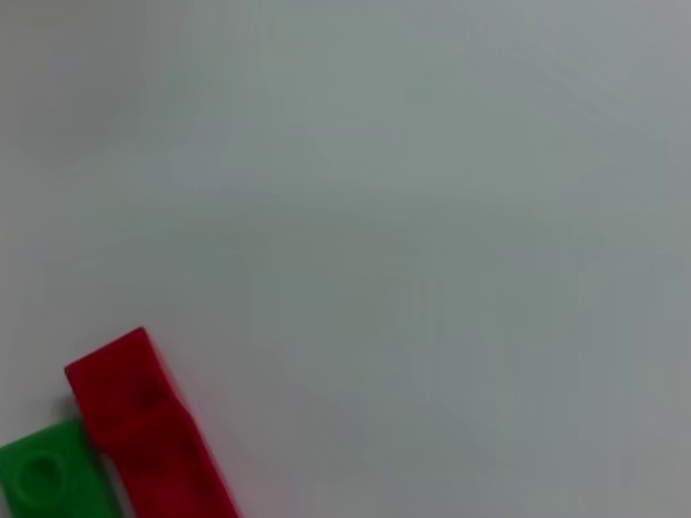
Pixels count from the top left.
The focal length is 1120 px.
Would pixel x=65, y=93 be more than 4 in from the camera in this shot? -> Yes
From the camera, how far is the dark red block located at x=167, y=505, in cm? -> Somewhere near 18.1 cm.
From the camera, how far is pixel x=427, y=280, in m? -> It's roughly 0.196 m from the lens.
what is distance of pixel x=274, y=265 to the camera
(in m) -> About 0.196 m from the camera.
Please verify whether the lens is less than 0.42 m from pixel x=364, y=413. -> Yes
